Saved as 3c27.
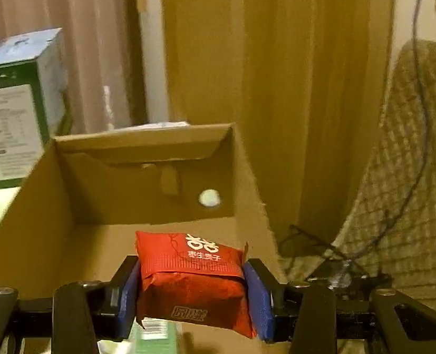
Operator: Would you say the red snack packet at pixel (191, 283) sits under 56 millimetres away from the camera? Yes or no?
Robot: No
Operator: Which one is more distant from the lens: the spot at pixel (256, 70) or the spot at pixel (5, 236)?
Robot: The spot at pixel (256, 70)
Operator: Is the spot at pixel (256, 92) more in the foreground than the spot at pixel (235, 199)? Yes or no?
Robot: No
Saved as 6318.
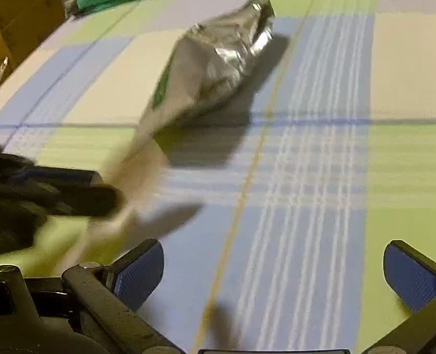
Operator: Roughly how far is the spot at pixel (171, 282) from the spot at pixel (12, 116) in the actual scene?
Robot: 328 millimetres
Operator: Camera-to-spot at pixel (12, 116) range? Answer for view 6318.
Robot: 414 millimetres
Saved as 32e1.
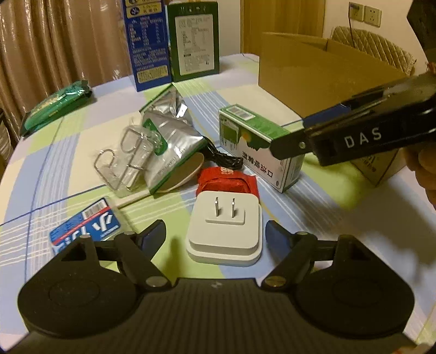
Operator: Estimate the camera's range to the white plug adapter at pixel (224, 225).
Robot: 155 millimetres
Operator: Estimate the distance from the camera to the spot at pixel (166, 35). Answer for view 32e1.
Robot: 365 millimetres
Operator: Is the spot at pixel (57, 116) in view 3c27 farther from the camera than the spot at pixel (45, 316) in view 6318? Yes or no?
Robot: Yes
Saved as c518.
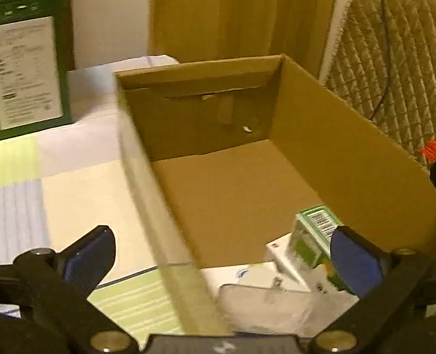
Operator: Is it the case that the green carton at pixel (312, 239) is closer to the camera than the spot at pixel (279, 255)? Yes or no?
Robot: Yes
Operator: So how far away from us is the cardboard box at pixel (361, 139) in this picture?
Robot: 353 millimetres
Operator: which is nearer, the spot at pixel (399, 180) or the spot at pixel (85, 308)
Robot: The spot at pixel (85, 308)
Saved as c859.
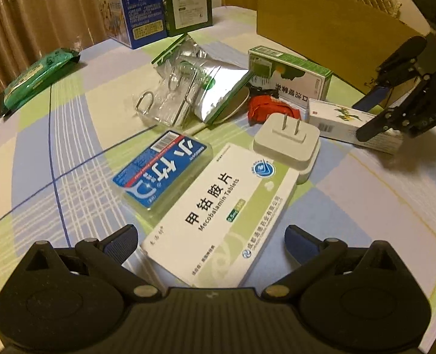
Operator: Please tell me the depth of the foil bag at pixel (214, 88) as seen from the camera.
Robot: 244 millimetres
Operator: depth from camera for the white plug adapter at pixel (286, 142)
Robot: 193 millimetres
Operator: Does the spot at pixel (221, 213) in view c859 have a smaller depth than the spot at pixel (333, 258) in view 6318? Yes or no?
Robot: Yes
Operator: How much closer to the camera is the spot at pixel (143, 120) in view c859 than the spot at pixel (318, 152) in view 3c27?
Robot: 618 millimetres
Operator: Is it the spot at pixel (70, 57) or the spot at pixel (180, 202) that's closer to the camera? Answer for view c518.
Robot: The spot at pixel (180, 202)
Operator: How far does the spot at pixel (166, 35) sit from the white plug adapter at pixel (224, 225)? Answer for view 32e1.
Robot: 423 millimetres
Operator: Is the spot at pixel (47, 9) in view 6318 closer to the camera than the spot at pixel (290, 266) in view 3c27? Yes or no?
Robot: No
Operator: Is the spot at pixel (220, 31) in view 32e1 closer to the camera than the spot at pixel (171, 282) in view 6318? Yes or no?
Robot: No
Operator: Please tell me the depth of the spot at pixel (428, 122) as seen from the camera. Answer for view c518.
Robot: 681 millimetres
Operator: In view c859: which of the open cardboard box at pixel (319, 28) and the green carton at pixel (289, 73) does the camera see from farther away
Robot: The open cardboard box
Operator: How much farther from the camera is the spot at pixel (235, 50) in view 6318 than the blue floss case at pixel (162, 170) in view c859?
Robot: 128 millimetres
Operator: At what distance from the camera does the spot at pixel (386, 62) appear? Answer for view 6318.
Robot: 288 millimetres
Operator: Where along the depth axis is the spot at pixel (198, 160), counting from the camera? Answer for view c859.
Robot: 184 millimetres
